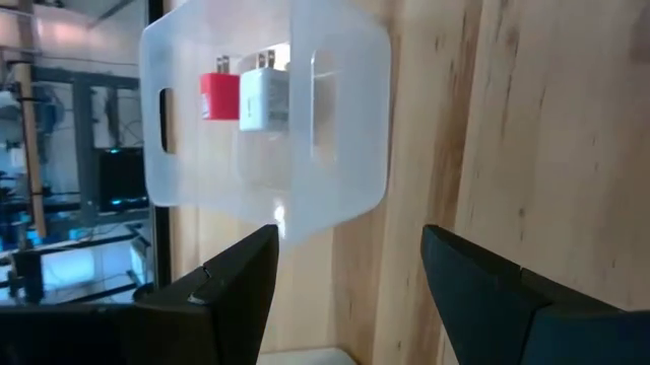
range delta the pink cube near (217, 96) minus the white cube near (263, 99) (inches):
1.8
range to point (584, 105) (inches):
5.2
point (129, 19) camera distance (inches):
112.8
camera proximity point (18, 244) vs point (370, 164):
point (370, 164)
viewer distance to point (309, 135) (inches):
5.7
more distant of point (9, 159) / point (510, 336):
point (9, 159)
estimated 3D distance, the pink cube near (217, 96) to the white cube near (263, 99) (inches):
2.6
